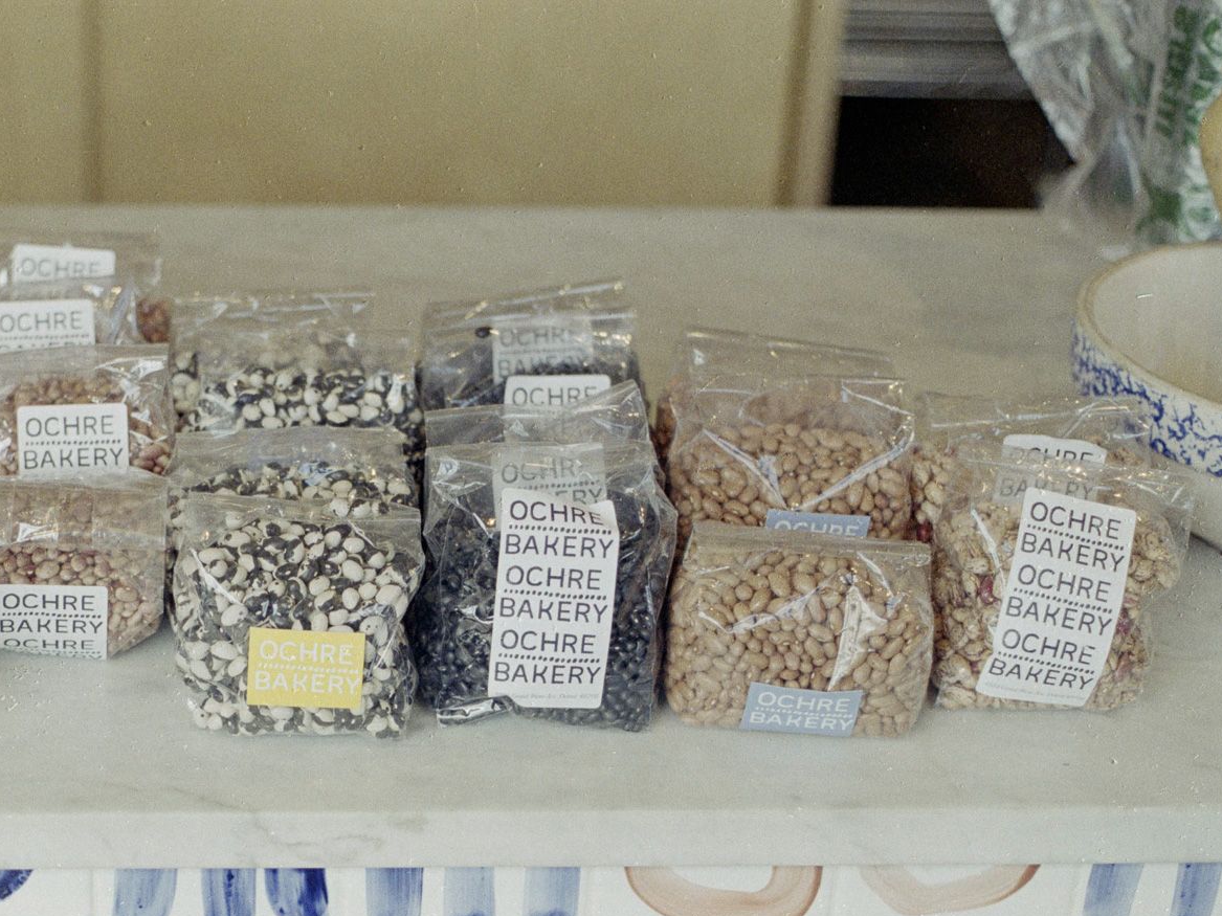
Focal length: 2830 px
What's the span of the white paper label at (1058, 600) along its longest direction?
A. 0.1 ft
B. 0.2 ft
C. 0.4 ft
C.
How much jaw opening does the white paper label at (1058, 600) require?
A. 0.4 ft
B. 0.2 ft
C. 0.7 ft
B.
